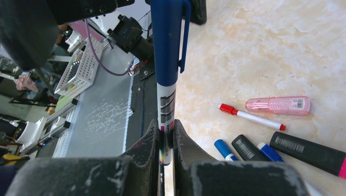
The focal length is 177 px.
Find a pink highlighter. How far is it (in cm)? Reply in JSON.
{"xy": [277, 105], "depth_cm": 25.2}
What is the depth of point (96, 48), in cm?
89.4
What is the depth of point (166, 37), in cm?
6.7
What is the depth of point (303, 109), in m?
0.229
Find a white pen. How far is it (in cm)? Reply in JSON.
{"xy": [166, 107], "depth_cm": 10.1}
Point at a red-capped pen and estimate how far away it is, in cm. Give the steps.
Position in the image: (250, 116)
Endpoints: (218, 105), (285, 129)
Span in the image = sqrt((285 - 218)^2 + (129 - 105)^2) = 71 px
Real span ≈ 10.7 cm
Distance = focal length * real span / span in the image = 177 * 10.7 / 71 = 26.7 cm
